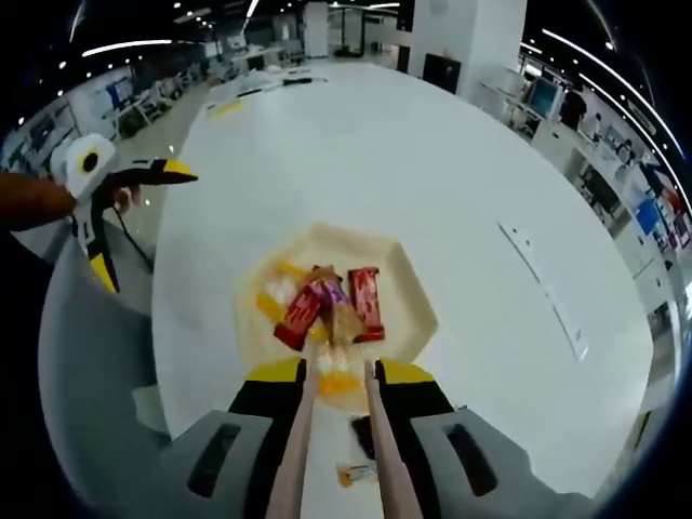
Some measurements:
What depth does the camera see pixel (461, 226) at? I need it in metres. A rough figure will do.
Around 0.33 m
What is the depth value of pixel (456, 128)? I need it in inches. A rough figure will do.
Around 22 in
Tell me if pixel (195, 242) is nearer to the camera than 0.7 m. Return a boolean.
True
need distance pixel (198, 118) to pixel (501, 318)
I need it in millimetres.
Around 1107 mm
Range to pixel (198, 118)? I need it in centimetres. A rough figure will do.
Around 65 cm
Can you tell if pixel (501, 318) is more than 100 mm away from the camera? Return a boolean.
True
